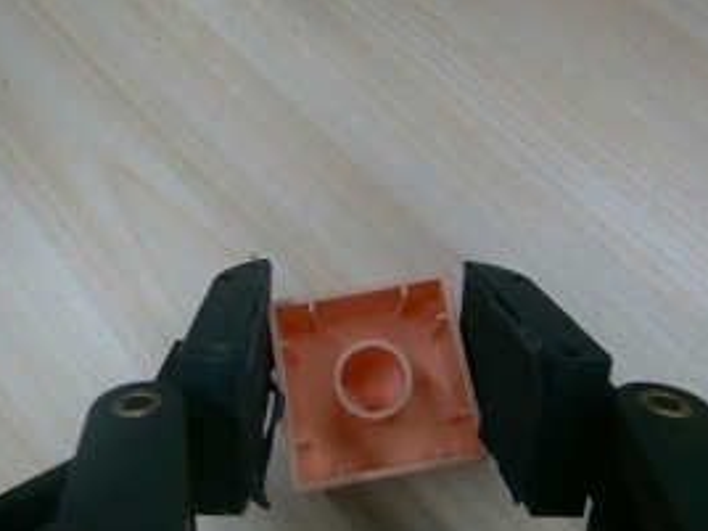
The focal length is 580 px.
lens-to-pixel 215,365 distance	70 mm.
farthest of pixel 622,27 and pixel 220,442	Pixel 622,27.
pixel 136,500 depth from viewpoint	53 mm.
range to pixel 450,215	130 mm.
